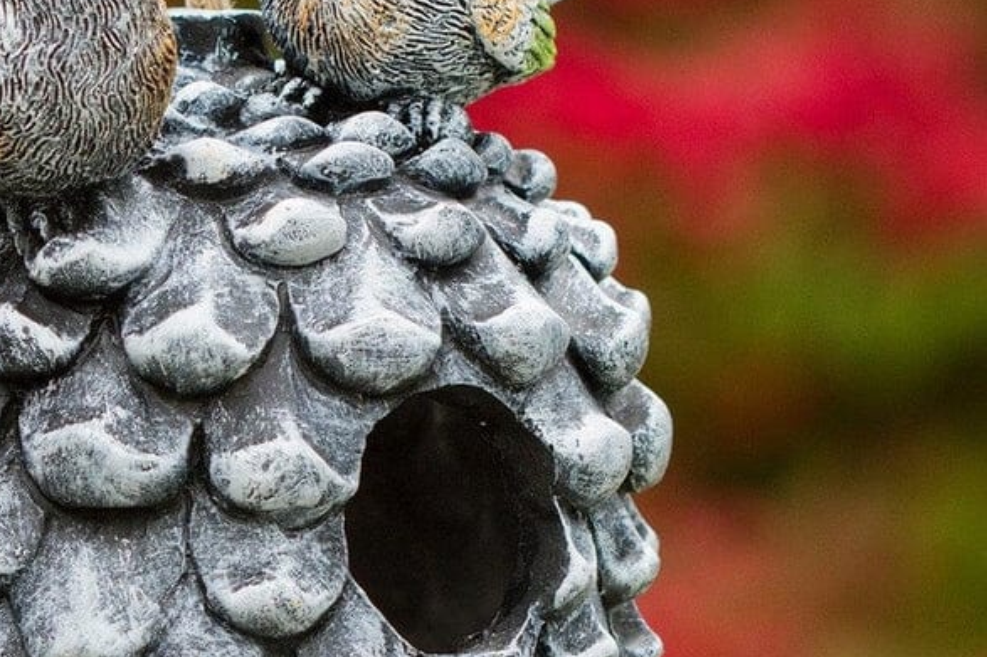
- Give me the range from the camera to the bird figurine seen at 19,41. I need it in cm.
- approx. 57.6 cm
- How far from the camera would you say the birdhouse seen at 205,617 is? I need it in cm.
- approx. 58.2 cm
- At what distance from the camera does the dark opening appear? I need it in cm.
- approx. 64.5 cm
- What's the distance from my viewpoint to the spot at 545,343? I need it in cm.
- approx. 59.6 cm
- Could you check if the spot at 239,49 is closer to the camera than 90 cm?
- yes
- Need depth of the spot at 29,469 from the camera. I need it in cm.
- approx. 58.3 cm
